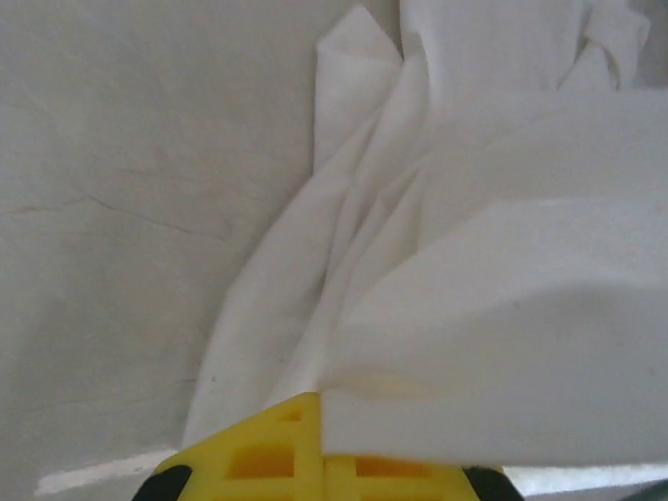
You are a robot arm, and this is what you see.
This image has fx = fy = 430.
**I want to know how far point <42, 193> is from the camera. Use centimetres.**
16.9 cm

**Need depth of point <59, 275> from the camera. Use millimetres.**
173 mm

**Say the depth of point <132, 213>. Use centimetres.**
18.5 cm

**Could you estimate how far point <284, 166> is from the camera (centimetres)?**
21.9 cm

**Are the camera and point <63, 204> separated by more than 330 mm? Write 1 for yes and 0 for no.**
0

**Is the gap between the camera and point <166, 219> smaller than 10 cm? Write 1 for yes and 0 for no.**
0

